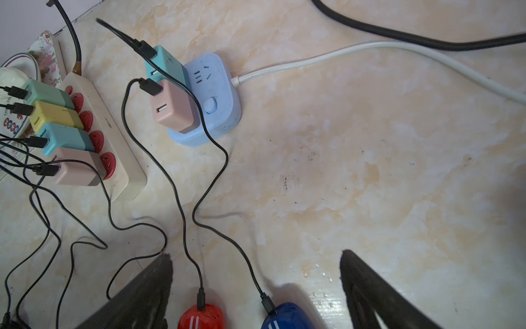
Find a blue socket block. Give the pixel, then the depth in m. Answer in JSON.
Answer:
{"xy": [225, 93], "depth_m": 0.223}

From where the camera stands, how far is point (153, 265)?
0.275 ft

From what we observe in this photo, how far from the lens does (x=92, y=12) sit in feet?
1.277

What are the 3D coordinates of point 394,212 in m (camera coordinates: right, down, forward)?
(0.136, 0.049, 0.180)

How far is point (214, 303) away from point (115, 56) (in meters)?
0.415

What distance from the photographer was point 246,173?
0.232 metres

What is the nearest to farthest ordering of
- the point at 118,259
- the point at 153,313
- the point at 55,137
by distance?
the point at 153,313 → the point at 55,137 → the point at 118,259

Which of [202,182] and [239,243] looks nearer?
[239,243]

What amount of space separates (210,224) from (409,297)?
0.212 metres

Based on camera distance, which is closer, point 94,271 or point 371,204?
point 371,204

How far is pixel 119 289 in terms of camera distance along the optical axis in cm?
26.3

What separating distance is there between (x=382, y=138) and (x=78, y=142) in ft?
1.246

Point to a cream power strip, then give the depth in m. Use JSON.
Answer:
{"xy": [114, 148], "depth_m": 0.269}

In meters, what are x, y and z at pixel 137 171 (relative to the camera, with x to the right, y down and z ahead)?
(-0.175, 0.019, 0.273)

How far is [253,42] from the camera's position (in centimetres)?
25.8

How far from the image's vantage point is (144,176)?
277 mm

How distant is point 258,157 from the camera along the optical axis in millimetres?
230

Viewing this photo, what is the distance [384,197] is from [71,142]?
1.249 feet

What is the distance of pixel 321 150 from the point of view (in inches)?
8.22
